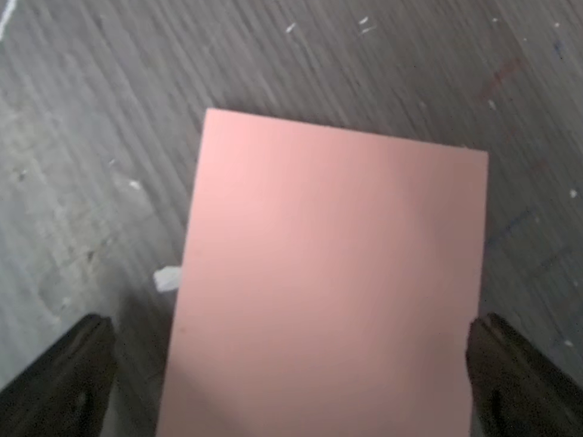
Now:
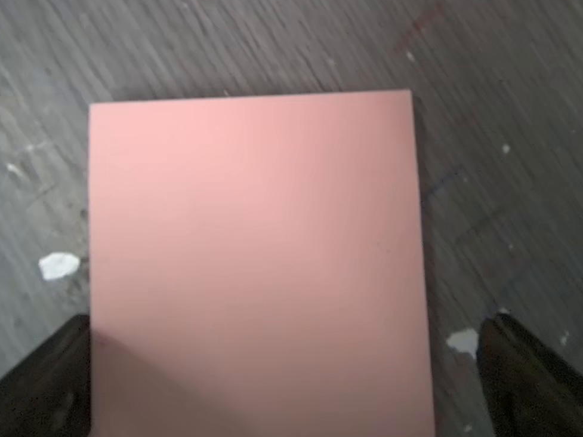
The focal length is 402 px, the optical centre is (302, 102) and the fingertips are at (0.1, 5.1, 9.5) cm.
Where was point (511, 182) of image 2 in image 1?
[576, 224]
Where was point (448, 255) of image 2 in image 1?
[521, 289]
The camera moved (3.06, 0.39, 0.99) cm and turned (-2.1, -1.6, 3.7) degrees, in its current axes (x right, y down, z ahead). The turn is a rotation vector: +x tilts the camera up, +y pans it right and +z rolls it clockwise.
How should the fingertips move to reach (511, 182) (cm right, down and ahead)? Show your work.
Same point in image 1: (576, 224)
Lens distortion: small
With the camera's turn undone = (576, 224) rotated by (2.1, 1.6, -3.7) degrees = (597, 192)
Parallax in x = 597 - 511 = 86 px
Pixels from centre = 597 - 302 = 295 px
Depth = (focal length * move right - pixels from centre * move ahead) / parallax = (402 * 3.06 - 295 * 0.99) / 86 = (1230.12 - 292.05) / 86 = 938.07 / 86 = 10.9 cm
Right of the camera ≈ 5.7 cm
Down from the camera ≈ 2.0 cm
Offset = (right, down, depth) - fingertips = (5.7, 2.0, 10.9) - (0.1, 5.1, 9.5) = (5.6, -3.1, 1.4) cm
Between the fingers? no
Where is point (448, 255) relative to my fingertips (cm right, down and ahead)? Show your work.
Same point in image 1: (521, 289)
Lens distortion: small
With the camera's turn undone = (521, 289) rotated by (2.1, 1.6, -3.7) degrees = (543, 259)
Parallax in x = 543 - 448 = 95 px
Pixels from centre = 543 - 302 = 241 px
Depth = (focal length * move right - pixels from centre * move ahead) / parallax = (402 * 3.06 - 241 * 0.99) / 95 = (1230.12 - 238.59) / 95 = 991.53 / 95 = 10.4 cm
Right of the camera ≈ 3.8 cm
Down from the camera ≈ 3.7 cm
Offset = (right, down, depth) - fingertips = (3.8, 3.7, 10.4) - (0.1, 5.1, 9.5) = (3.7, -1.4, 0.9) cm
Between the fingers? maybe
